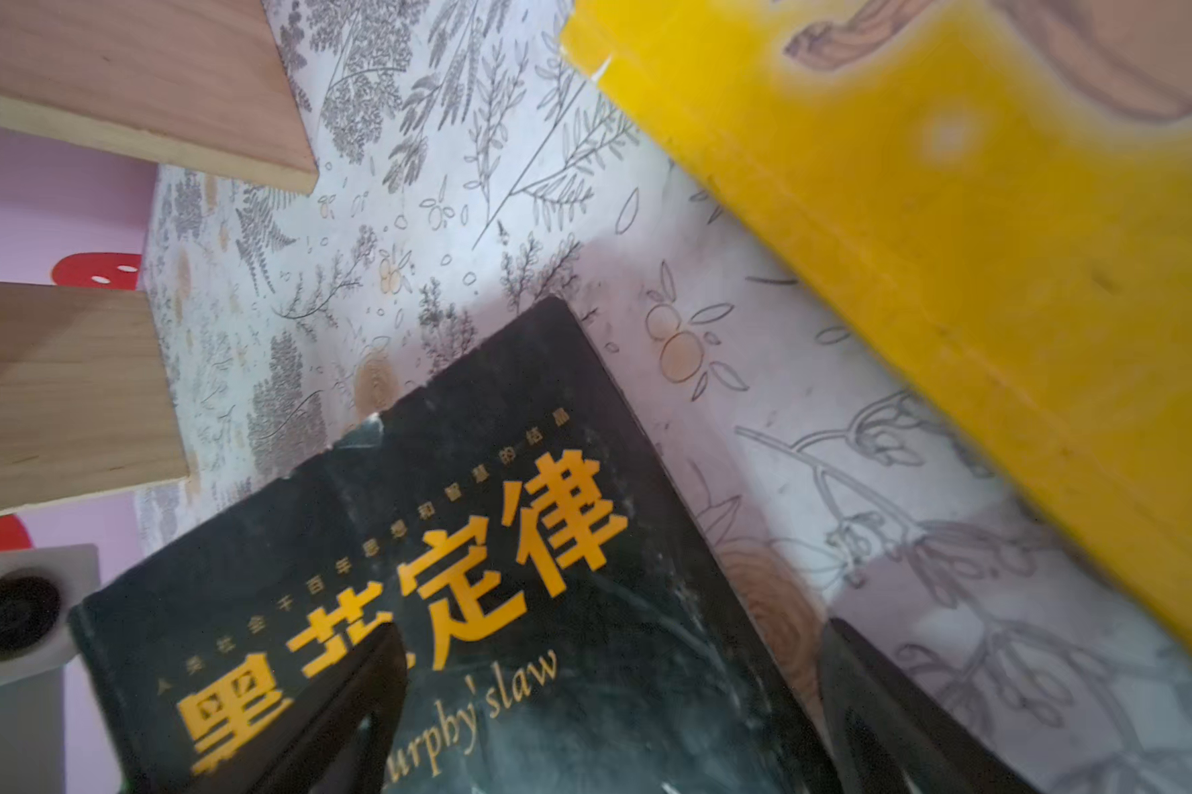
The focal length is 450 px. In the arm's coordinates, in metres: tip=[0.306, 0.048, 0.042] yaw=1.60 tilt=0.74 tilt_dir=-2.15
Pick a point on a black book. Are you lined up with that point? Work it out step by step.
Black book: pixel (491, 524)
Going straight down, the gripper lands at: (635, 634)
Gap right in the picture ≈ -0.035 m
Gap up in the picture ≈ 0.019 m
Picture right, in the arm's axes = (cos(yaw), sin(yaw)) = (cos(1.60), sin(1.60)) = (-0.029, 1.000)
Picture up, in the arm's axes = (-sin(yaw), cos(yaw)) = (-1.000, -0.029)
Move = gap right × picture right + gap up × picture up = -0.035 × (-0.029, 1.000) + 0.019 × (-1.000, -0.029) = (-0.018, -0.036) m
Goal = tip + move = (0.306, 0.048) + (-0.018, -0.036) = (0.288, 0.012) m
Distance to move = √((-0.018)² + (-0.036)²) = 0.040 m
Lined up (within 0.02 m)? 0.040 ≥ 0.02, so no
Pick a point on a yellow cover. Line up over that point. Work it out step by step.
Yellow cover: pixel (997, 165)
Going straight down, the gripper lands at: (635, 634)
Gap right in the picture ≈ 0.059 m
Gap up in the picture ≈ 0.085 m
Picture right, in the arm's axes = (cos(yaw), sin(yaw)) = (cos(1.60), sin(1.60)) = (-0.029, 1.000)
Picture up, in the arm's axes = (-sin(yaw), cos(yaw)) = (-1.000, -0.029)
Move = gap right × picture right + gap up × picture up = 0.059 × (-0.029, 1.000) + 0.085 × (-1.000, -0.029) = (-0.087, 0.057) m
Goal = tip + move = (0.306, 0.048) + (-0.087, 0.057) = (0.219, 0.105) m
Distance to move = √((-0.087)² + 0.057²) = 0.104 m
Lined up to begin with (within 0.02 m)? 0.104 ≥ 0.02, so no
